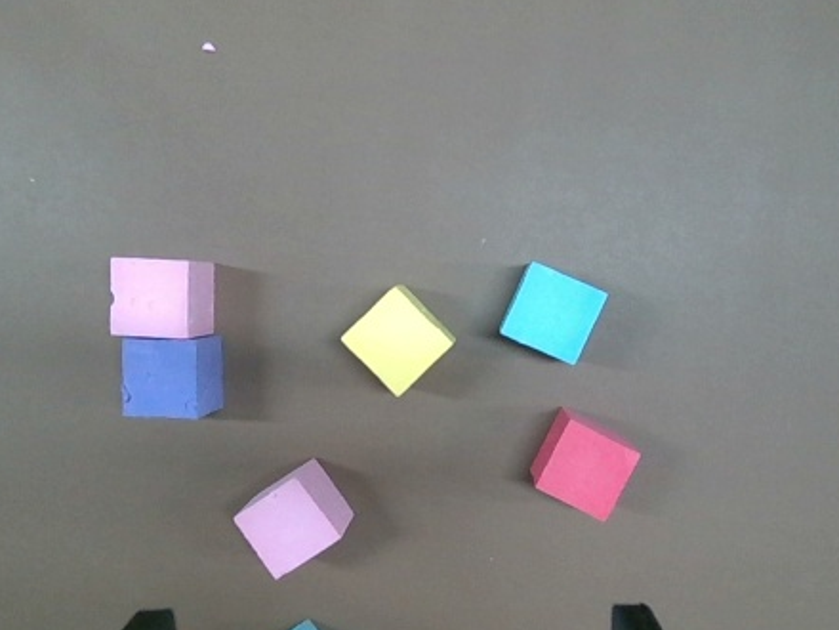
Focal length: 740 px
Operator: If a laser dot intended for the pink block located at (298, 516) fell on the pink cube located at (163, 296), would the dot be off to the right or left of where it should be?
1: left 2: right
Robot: 1
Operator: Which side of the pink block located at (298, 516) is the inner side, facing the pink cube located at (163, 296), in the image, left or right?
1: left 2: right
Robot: 1
